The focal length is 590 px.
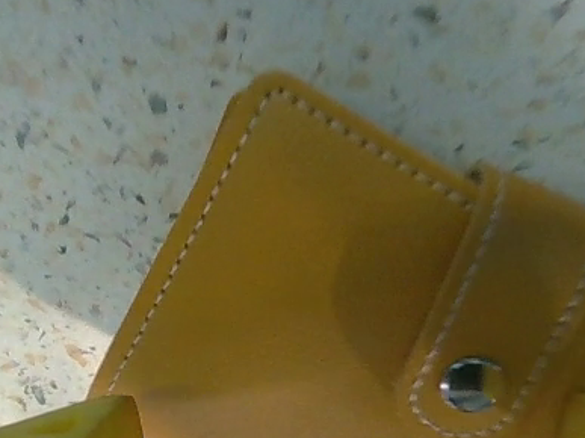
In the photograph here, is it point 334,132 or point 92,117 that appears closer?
point 334,132

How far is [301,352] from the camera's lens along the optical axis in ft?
0.317

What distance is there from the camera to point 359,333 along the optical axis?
9.3 cm

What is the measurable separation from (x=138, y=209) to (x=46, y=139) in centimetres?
2.2

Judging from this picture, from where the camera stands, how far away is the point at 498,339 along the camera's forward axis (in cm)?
8.6

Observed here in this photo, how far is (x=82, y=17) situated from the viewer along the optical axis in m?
0.106

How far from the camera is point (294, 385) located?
0.099 m

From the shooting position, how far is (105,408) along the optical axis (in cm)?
8.8

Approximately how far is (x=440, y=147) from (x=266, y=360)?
0.047 metres

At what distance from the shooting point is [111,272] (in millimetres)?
124

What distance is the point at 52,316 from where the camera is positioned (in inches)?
5.17

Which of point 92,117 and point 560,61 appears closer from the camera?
point 560,61

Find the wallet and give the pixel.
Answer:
(354, 322)

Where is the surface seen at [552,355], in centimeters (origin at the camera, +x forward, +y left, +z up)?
(8.6, -3.9, -2.1)

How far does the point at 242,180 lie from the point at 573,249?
49mm

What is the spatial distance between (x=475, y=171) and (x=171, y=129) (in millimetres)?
55

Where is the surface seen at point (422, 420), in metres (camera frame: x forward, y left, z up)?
(0.092, -0.021, -0.032)
